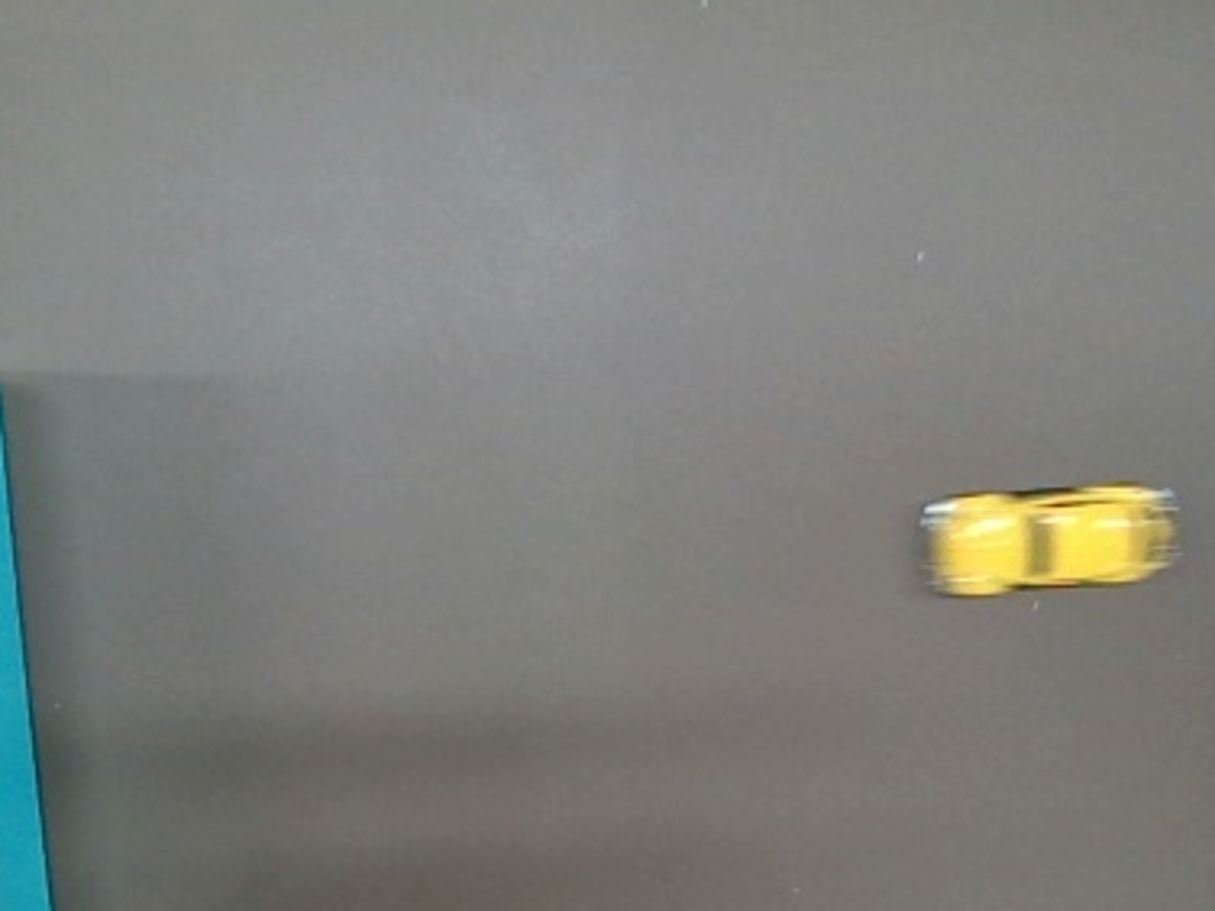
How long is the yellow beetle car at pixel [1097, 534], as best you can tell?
12.2 cm

